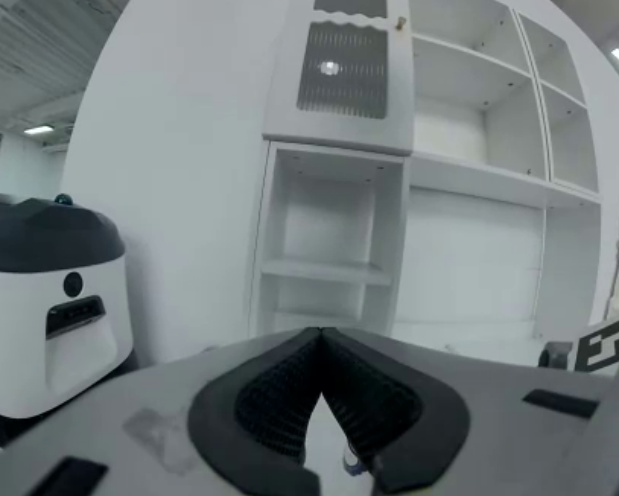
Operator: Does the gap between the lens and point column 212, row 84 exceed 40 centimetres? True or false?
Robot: True
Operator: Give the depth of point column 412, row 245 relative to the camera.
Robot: I'd estimate 66.2 centimetres.
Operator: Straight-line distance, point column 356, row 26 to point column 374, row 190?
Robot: 42.4 centimetres
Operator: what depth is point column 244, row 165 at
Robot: 66.8 centimetres, roughly.
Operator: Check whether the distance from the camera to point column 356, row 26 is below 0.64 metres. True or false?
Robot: True
